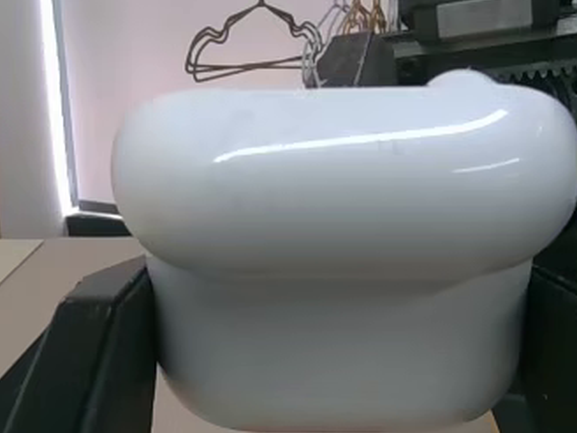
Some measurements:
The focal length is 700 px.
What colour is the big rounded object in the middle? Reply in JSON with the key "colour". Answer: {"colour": "white"}
Guess how far pixel (479, 220) is from the lens. (Unit: m) Reply in plain English. Answer: The depth is 0.075m.
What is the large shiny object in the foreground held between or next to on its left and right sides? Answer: Black gripper fingers
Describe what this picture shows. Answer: A glossy, rounded object fills most of the view between dark gripper parts, with hangers and a pale wall behind it.
